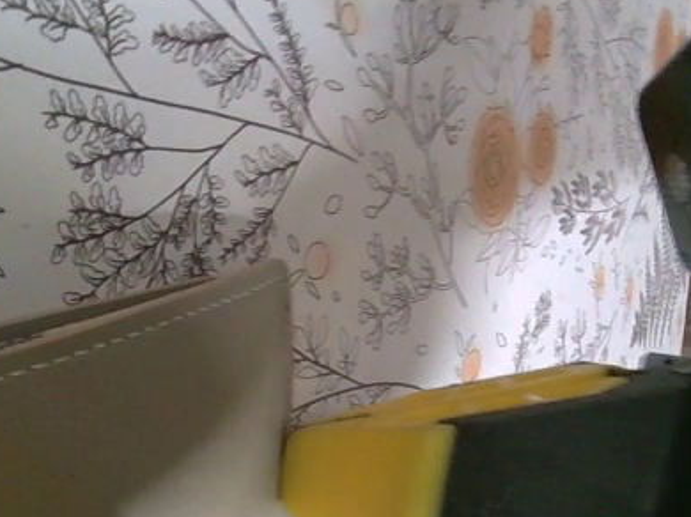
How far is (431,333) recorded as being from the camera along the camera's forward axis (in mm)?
207

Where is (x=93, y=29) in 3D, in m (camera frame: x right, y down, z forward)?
(-0.039, -0.036, 0.108)

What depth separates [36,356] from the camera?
0.273ft

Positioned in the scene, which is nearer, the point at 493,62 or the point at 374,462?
the point at 374,462

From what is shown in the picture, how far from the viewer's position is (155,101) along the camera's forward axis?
0.389ft

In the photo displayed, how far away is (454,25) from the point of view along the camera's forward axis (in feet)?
0.66

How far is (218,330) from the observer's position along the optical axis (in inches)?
4.44

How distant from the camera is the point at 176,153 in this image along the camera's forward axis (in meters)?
0.12

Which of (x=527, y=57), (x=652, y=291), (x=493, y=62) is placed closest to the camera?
(x=493, y=62)

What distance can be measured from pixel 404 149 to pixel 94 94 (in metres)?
0.10

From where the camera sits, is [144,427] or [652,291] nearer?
[144,427]

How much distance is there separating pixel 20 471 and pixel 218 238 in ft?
0.20

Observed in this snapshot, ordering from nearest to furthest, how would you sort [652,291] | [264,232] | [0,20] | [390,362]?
[0,20] → [264,232] → [390,362] → [652,291]

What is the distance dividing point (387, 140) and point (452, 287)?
0.06 metres

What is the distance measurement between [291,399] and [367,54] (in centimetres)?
8.3

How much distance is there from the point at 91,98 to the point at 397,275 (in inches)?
3.99

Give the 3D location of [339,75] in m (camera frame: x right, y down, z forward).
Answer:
(-0.002, -0.041, 0.160)

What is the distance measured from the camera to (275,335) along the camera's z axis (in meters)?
0.13

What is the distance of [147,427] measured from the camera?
0.10 meters

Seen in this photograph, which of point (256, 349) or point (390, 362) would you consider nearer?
point (256, 349)

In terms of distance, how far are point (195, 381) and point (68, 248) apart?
29 mm

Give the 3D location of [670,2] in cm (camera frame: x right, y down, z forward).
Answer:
(17.3, -13.6, 39.4)

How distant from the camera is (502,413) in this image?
107 millimetres
